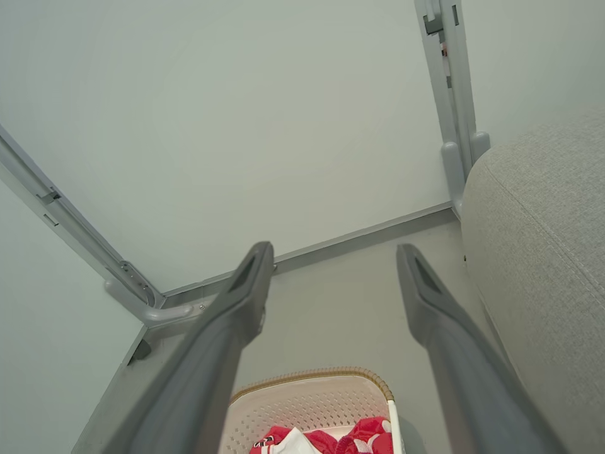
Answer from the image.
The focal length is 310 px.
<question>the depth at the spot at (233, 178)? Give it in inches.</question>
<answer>About 30.2 in.</answer>
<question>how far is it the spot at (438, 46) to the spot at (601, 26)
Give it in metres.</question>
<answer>About 0.311 m.</answer>
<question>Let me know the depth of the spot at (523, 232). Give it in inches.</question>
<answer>About 11.7 in.</answer>
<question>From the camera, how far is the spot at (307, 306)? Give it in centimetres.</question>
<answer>About 79.7 cm.</answer>
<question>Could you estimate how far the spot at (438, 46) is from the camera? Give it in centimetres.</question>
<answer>About 58.1 cm.</answer>
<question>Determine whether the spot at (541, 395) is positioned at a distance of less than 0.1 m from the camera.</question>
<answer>No.</answer>
